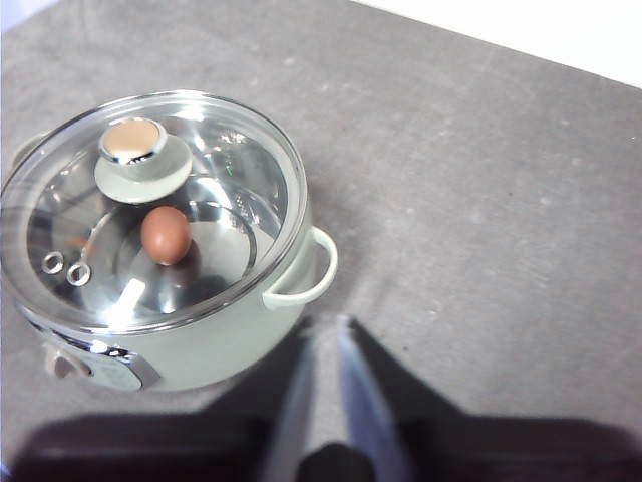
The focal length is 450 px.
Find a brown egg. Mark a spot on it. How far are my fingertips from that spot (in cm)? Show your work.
Where the fingertips would meet: at (328, 327), depth ≈ 13.4 cm
Brown egg: at (166, 235), depth ≈ 39.3 cm
Forward = object depth - fingertip depth = 39.3 - 13.4 = 25.9 cm
Right of the fingertips ≈ -14.1 cm
Down from the fingertips ≈ -3.0 cm
Total distance = √(forward² + right² + down²) = √(25.9² + (-14.1)² + (-3.0)²) = 29.6 cm
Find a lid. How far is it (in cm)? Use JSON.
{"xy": [116, 285], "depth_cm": 42.6}
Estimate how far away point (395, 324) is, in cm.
44.2
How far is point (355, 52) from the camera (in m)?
0.69
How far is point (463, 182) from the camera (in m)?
0.55
